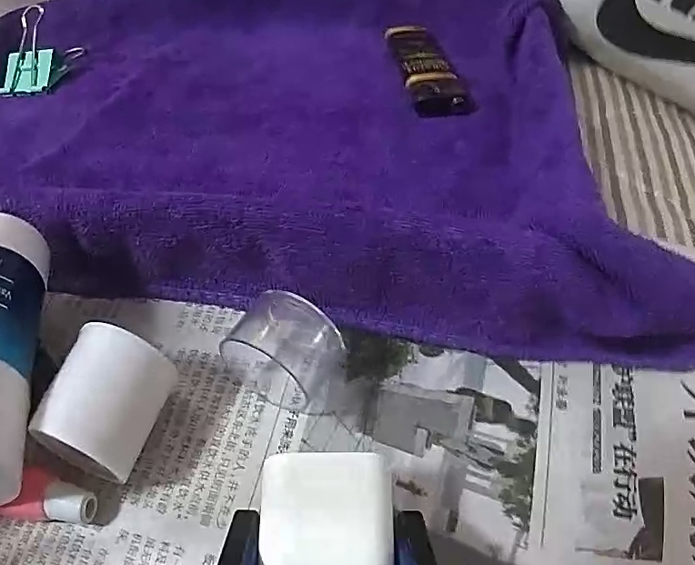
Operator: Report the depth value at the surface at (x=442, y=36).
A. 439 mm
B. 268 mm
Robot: B
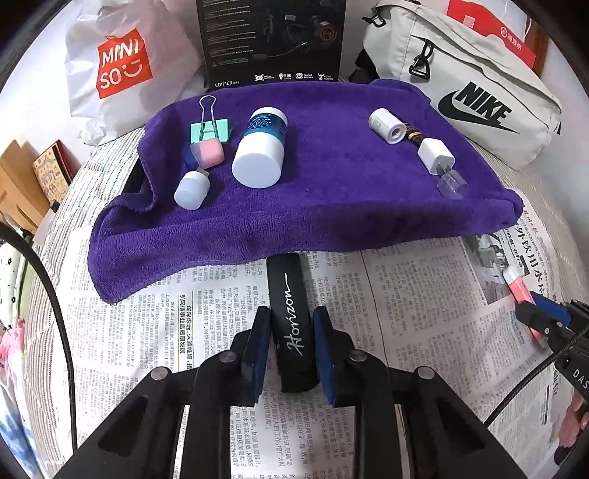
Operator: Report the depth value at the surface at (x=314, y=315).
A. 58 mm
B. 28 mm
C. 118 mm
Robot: C
